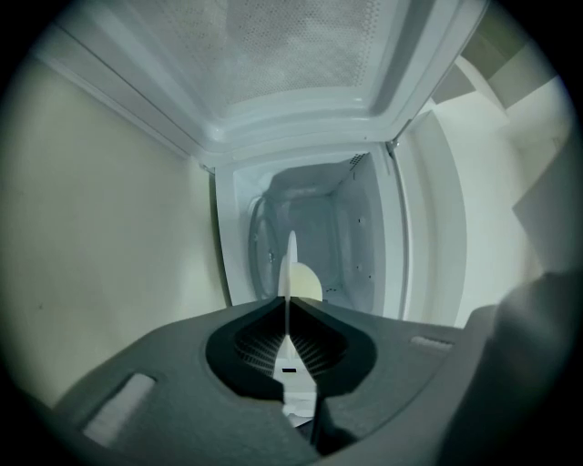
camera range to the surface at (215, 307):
0.151 m
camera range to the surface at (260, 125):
0.109 m
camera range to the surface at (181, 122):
0.079 m
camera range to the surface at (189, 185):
0.134 m
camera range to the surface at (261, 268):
0.221 m
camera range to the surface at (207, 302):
0.141 m
